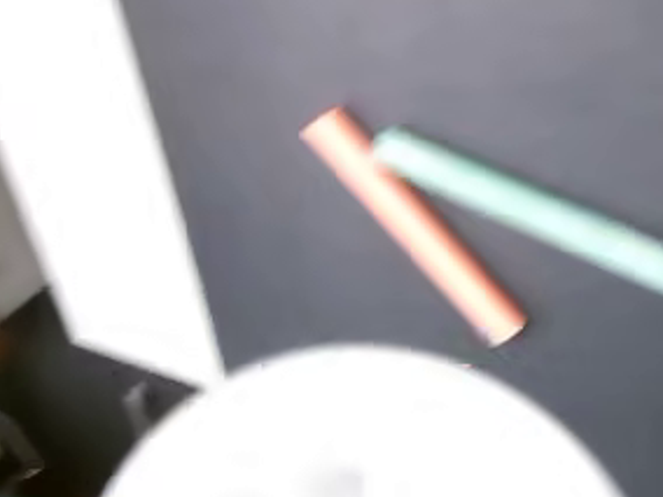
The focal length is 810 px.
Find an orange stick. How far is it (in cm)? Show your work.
Pixel: (414, 222)
Opposite edges: (318, 117), (513, 338)
Apparent size = sqrt((513 - 318)**2 + (338 - 117)**2) = 295 px
Real size ~ 7.9 cm
Depth = focal length * real size / apparent size = 810 * 7.9 / 295 = 21.7 cm
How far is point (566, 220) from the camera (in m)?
0.19
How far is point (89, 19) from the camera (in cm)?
24.3
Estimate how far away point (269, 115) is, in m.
0.23
